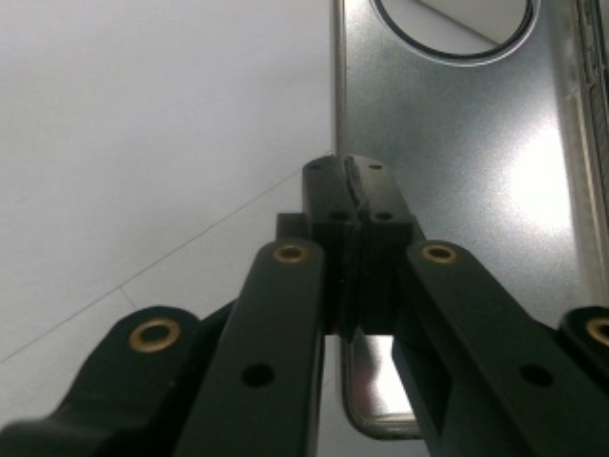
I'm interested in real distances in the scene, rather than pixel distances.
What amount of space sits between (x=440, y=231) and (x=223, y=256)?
10.8cm

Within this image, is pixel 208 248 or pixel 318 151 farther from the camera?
pixel 318 151

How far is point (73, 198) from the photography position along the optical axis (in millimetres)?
212

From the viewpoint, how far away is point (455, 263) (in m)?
0.07

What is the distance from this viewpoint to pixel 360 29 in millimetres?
150

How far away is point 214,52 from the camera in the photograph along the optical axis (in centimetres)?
29.0

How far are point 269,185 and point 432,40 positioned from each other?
0.632 feet

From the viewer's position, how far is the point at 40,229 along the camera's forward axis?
0.660ft

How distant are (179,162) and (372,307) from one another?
0.18 meters

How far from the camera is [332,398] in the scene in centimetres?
16.7

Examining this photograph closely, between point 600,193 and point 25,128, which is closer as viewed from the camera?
point 600,193

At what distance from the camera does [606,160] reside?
0.13 m

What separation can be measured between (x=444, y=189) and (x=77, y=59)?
0.26 meters

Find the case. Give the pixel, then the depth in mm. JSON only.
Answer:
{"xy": [482, 179], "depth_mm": 124}

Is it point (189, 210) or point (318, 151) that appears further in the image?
point (318, 151)

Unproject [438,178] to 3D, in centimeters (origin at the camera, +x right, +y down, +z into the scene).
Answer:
(4.1, -1.5, 12.5)

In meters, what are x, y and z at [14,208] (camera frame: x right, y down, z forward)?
(-0.144, -0.010, 0.207)

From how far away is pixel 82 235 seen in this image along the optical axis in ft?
0.66
